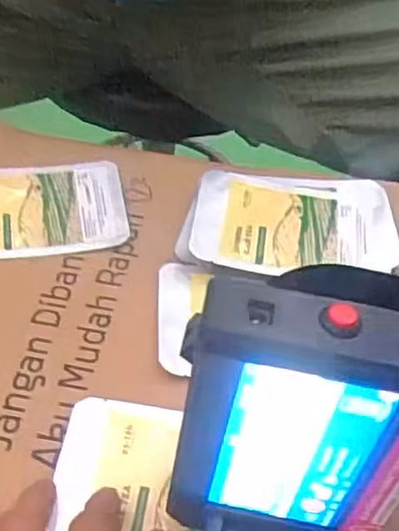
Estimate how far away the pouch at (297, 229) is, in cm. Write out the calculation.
Endpoints: (191, 224), (398, 238)
Actual size ~ 14.1 cm
Apparent size = sqrt((398 - 191)**2 + (238 - 224)**2) = 207 px
Focal length ~ 640 px
Distance = focal length * actual size / apparent size = 640 * 14.1 / 207 = 43.6 cm
